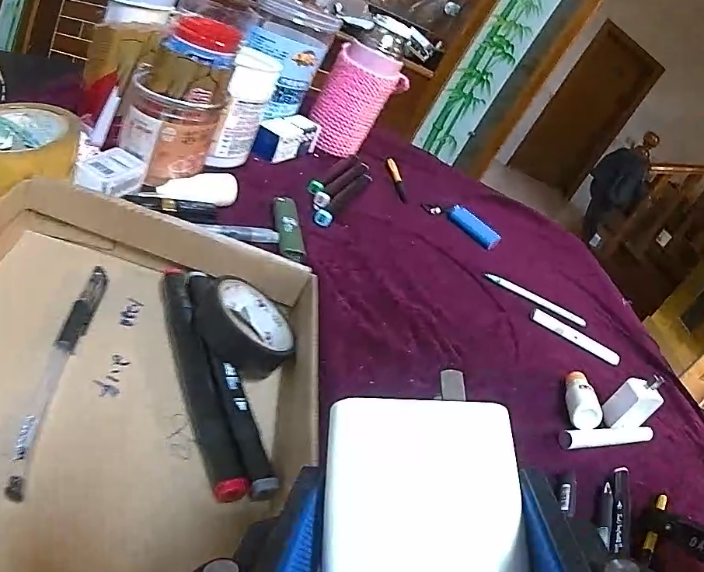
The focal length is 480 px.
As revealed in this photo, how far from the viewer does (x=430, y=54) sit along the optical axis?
121.3 cm

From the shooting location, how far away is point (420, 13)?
124.4cm

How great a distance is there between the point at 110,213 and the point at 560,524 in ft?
0.944

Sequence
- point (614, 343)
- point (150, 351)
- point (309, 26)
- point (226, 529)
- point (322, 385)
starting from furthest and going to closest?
point (614, 343) > point (309, 26) > point (322, 385) > point (150, 351) > point (226, 529)

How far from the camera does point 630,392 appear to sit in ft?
1.184

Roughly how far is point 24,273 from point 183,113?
16.2cm

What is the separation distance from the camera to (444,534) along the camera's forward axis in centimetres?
9.0

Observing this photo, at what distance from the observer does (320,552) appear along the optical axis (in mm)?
96

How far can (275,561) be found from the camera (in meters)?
0.078

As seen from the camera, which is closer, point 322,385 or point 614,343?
point 322,385

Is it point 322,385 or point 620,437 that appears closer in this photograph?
point 322,385

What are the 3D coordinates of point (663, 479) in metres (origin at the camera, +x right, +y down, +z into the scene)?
(0.288, 0.175, 0.348)

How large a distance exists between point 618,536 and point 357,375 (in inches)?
8.32

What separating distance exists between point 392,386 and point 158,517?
0.575ft

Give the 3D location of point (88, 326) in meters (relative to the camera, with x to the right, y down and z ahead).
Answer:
(-0.144, 0.017, 0.232)

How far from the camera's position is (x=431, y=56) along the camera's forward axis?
1219mm

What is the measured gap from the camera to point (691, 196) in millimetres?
3063

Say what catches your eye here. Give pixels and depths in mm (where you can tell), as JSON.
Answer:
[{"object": "purple tabletop", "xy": [425, 297], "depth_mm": 414}, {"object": "clear pen", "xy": [56, 367]}, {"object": "white charger block", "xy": [425, 514], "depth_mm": 93}]
